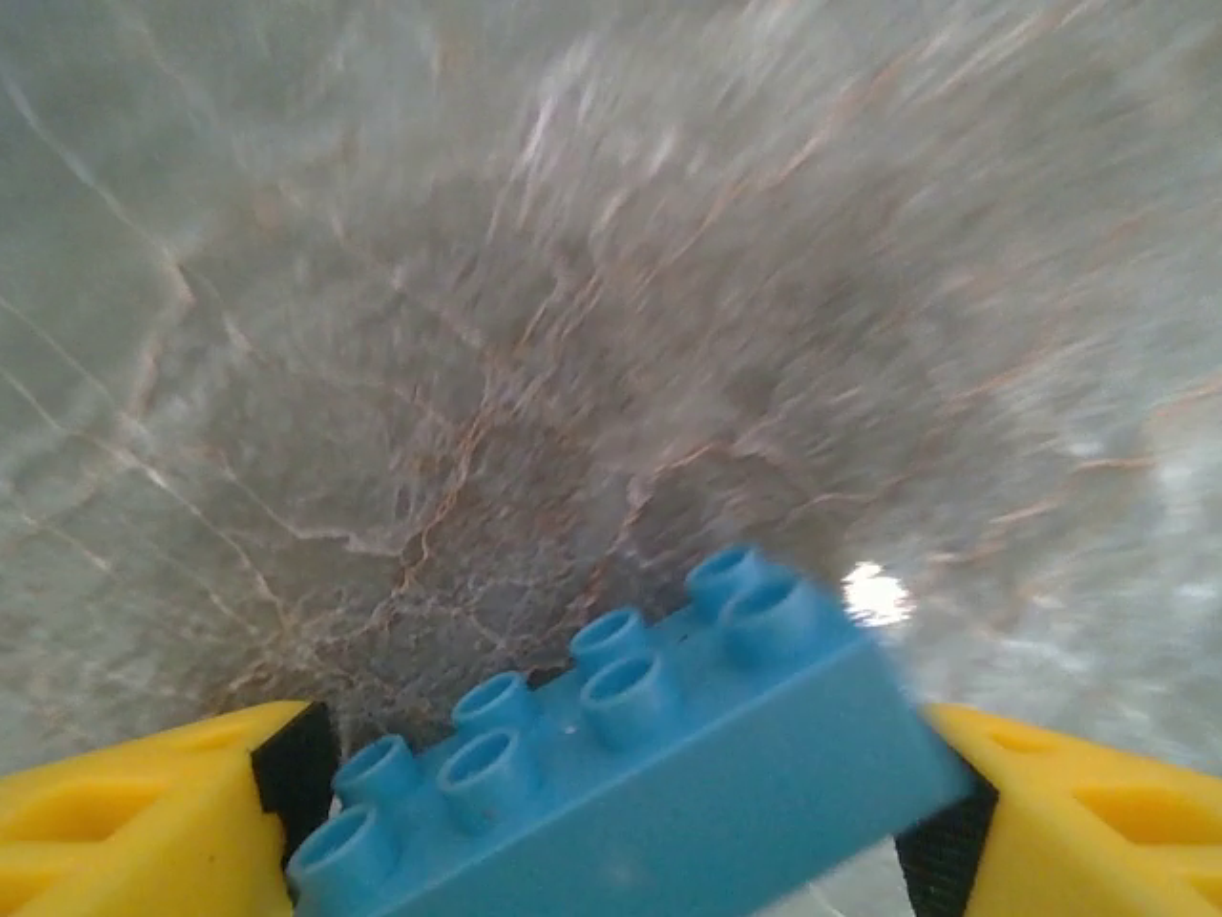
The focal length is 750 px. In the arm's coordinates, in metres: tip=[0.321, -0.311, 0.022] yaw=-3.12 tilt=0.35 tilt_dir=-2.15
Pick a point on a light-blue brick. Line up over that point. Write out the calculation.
Light-blue brick: pixel (631, 767)
Going straight down, the gripper lands at: (611, 738)
Offset right in the image ≈ -0.003 m
Offset up in the image ≈ 0.012 m, ignoring height (the point only appears below the landing spot because of the viewpoint)
Image right, in the arm's axes = (cos(yaw), sin(yaw)) = (cos(-3.12), sin(-3.12)) = (-1.000, -0.022)
Image up, in the arm's axes = (-sin(yaw), cos(yaw)) = (0.022, -1.000)
Move = offset right × image right + offset up × image up = -0.003 × (-1.000, -0.022) + 0.012 × (0.022, -1.000) = (0.003, -0.012) m
Goal = tip + move = (0.321, -0.311) + (0.003, -0.012) = (0.324, -0.323) m
Length of the move = √(0.003² + (-0.012)²) = 0.012 m
Lined up before the move (within 0.02 m)? 0.012 < 0.02, so yes
